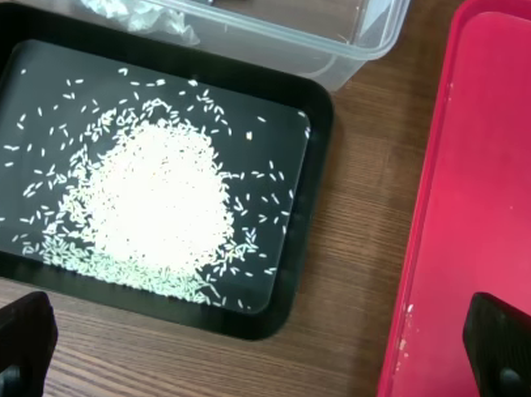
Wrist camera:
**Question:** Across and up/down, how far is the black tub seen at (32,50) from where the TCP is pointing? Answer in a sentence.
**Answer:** The offset is 18.8 cm to the left and 0.5 cm up.

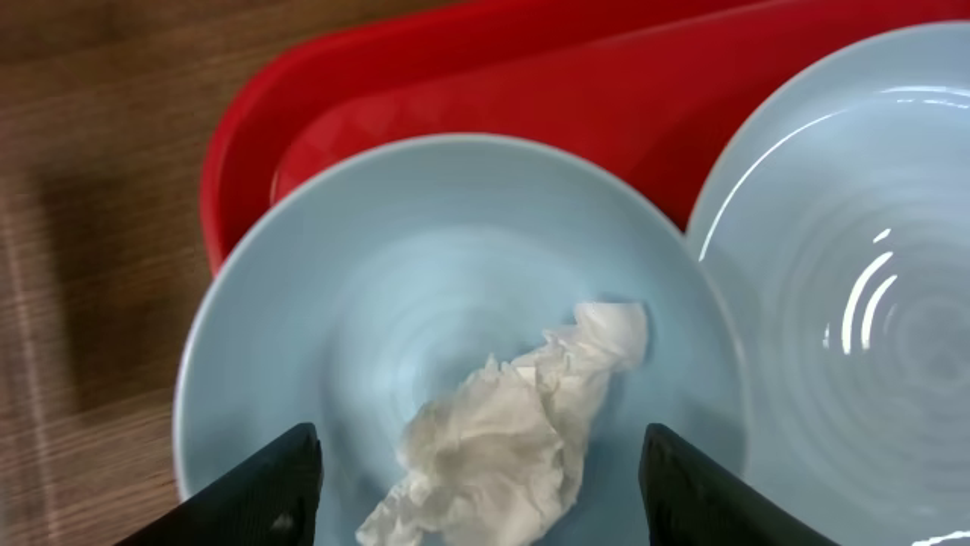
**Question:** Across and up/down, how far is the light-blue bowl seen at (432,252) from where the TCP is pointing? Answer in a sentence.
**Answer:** The offset is 1.6 cm to the left and 1.1 cm up.

